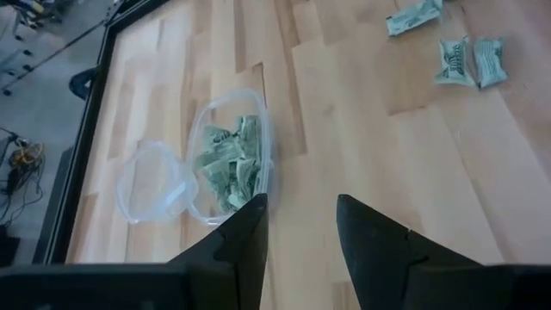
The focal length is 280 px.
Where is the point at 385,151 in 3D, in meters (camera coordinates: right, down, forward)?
(0.101, -0.005, 0.261)

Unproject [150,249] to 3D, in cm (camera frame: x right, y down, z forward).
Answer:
(-16.1, 11.5, 35.0)

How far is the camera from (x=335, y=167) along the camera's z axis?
278 millimetres

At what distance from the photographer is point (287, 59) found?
14.21 inches

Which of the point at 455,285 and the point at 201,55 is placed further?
the point at 201,55

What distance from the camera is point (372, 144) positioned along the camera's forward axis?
10.62 inches

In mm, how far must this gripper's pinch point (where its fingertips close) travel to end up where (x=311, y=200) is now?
171

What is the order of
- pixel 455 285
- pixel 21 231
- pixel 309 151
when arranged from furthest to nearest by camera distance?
1. pixel 21 231
2. pixel 309 151
3. pixel 455 285

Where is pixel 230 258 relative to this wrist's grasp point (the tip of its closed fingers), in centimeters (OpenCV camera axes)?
(-2.0, 0.3, -5.0)

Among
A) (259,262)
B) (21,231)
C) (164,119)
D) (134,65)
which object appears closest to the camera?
(259,262)

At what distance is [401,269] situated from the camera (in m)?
0.06

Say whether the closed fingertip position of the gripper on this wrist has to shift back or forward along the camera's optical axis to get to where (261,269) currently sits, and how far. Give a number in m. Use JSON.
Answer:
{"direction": "back", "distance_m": 0.021}

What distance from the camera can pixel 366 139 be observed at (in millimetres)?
274

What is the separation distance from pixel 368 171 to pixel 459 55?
135 mm

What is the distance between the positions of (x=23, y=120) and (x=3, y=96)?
0.90m

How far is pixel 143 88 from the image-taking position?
1.619 ft

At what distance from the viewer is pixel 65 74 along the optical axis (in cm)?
291.2

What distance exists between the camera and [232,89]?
388 millimetres

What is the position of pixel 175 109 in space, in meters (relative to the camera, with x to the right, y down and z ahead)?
(-0.159, -0.074, 0.429)

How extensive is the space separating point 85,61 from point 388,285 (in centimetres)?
356.0

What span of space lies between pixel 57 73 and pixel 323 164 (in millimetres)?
3775

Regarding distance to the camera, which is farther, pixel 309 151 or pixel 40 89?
pixel 40 89

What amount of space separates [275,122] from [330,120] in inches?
2.64

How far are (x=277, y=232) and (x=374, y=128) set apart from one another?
14.2 cm

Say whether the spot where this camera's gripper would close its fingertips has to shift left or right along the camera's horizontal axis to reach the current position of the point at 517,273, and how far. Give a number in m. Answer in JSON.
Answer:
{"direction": "right", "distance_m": 0.020}

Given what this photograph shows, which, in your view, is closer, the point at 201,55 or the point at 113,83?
the point at 201,55

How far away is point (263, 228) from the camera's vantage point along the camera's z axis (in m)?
0.09
